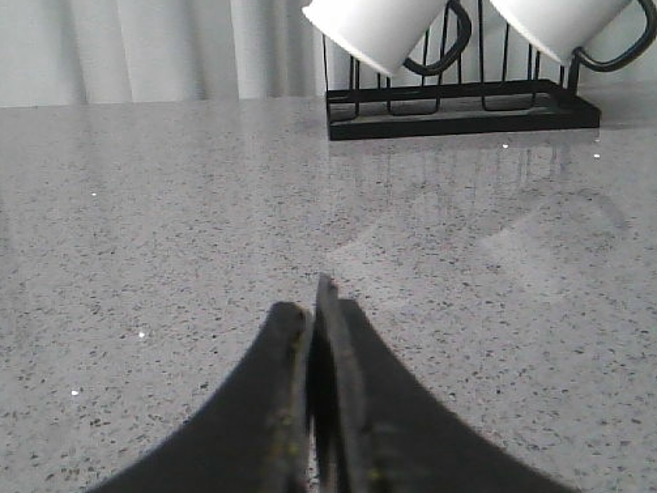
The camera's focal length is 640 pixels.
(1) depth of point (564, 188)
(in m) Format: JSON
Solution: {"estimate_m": 0.423}
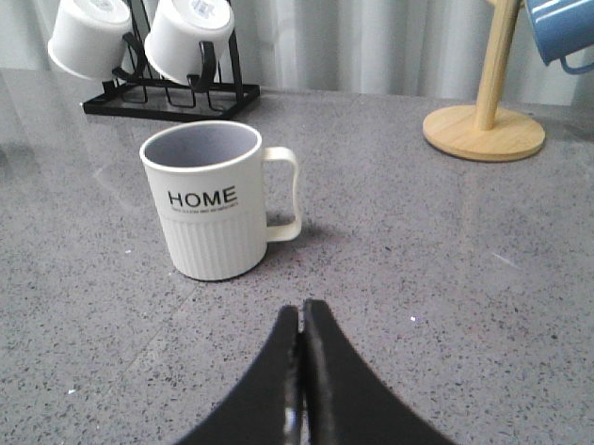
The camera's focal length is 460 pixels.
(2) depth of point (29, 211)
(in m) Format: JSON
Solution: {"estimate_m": 0.446}
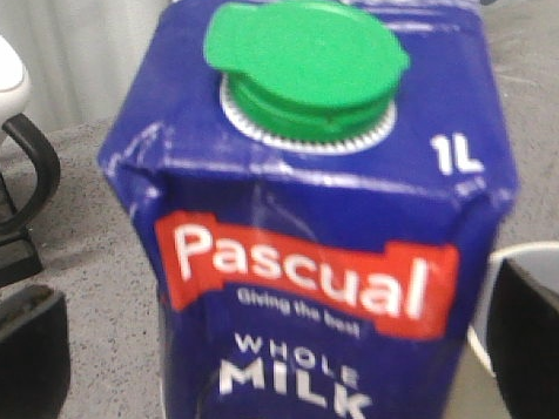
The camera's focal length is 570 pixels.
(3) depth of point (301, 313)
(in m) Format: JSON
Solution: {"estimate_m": 0.101}
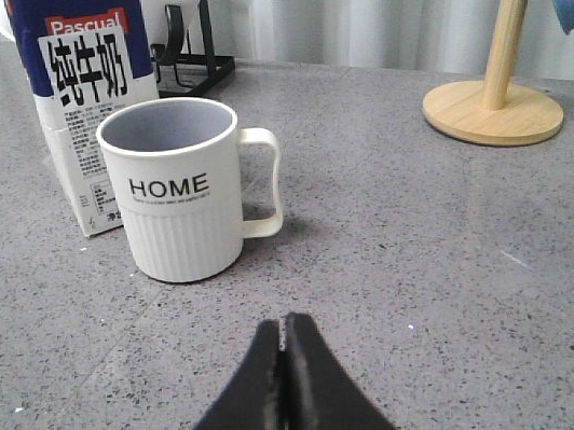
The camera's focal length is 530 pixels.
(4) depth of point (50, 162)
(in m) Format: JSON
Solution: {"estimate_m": 0.495}
